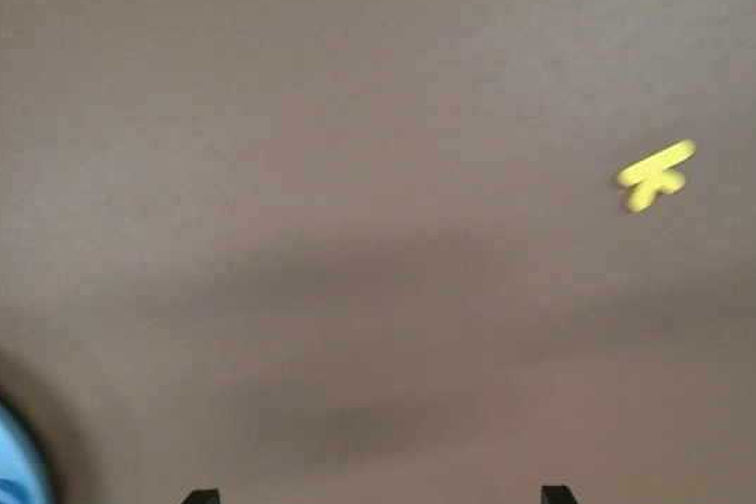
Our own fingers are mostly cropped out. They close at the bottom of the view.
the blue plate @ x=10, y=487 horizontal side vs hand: Left
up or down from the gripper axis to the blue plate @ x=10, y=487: Down
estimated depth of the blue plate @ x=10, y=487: 330 mm
